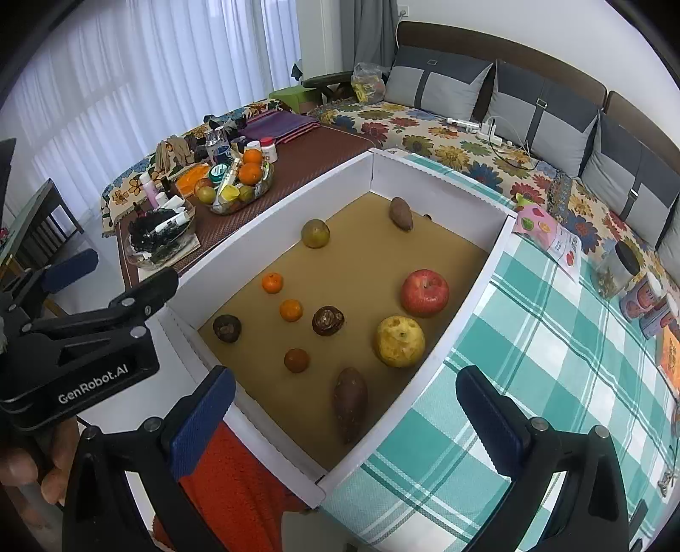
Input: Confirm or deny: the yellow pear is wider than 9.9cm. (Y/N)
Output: N.
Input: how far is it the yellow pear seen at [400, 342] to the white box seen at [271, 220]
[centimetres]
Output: Roughly 25.5cm.
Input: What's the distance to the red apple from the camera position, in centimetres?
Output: Roughly 33.2cm.
